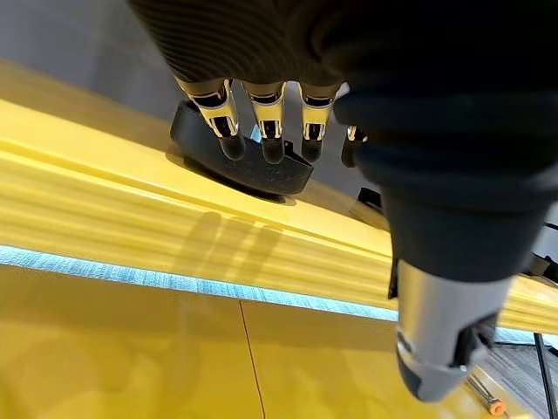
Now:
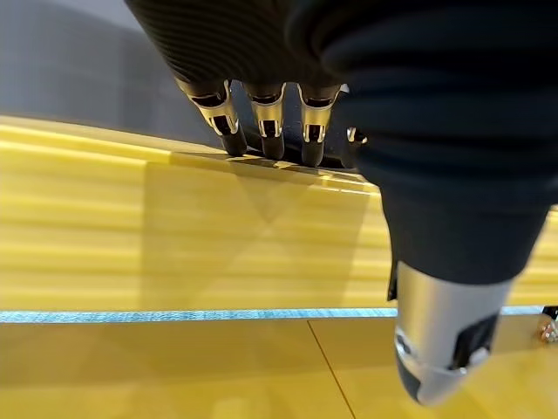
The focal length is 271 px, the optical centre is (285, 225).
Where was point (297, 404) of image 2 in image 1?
[212, 365]
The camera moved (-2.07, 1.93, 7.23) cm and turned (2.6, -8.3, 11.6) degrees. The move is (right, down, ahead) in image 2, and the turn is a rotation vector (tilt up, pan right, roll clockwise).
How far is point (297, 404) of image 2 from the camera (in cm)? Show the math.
In image 1: (212, 365)
Lens distortion: small
Corrected for the turn = (212, 365) rotated by (-2.6, 8.3, -11.6) degrees = (282, 386)
Parallax in y = 386 − 404 = -18 px
Pixels from centre = 386 − 225 = 161 px
Depth = (focal length × move down − pixels from centre × move ahead) ÷ parallax = (271 × 1.93 − 161 × 7.23) ÷ (-18) = (523.03 − 1164.03) ÷ (-18) = -641 ÷ (-18) = 35.6 cm
